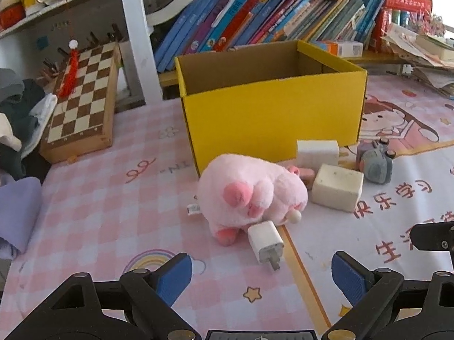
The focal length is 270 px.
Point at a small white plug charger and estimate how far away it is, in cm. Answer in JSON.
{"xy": [266, 242], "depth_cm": 24.3}
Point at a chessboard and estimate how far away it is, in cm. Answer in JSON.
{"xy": [82, 102], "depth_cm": 41.4}
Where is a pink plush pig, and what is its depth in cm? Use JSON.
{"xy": [251, 194], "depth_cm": 23.5}
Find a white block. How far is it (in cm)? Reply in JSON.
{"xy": [336, 187], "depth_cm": 28.8}
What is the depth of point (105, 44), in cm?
48.3
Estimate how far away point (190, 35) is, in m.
0.558
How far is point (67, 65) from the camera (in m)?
0.452
